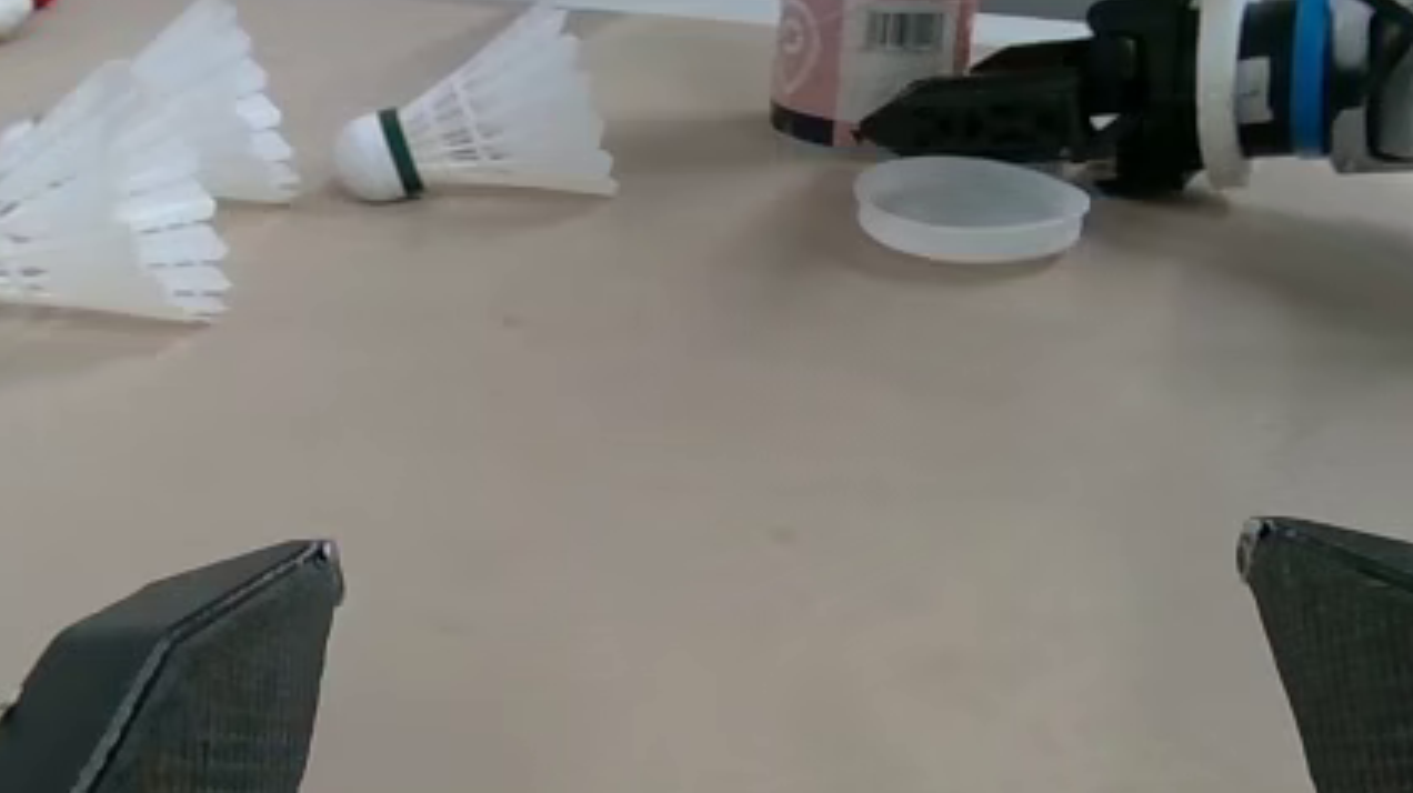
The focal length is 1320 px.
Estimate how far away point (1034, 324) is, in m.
0.335
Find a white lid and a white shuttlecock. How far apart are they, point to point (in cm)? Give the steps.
White lid: at (941, 208), depth: about 39.0 cm
White shuttlecock: at (511, 118), depth: about 40.1 cm
Gap in the image plane: about 13.3 cm
Depth gap = 40.1 - 39.0 = 1.1 cm
Distance = sqrt(gap in the image plane^2 + depth gap^2) = sqrt(13.3^2 + 1.1^2) = 13.3 cm
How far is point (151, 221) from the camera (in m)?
0.320
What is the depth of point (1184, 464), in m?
0.270
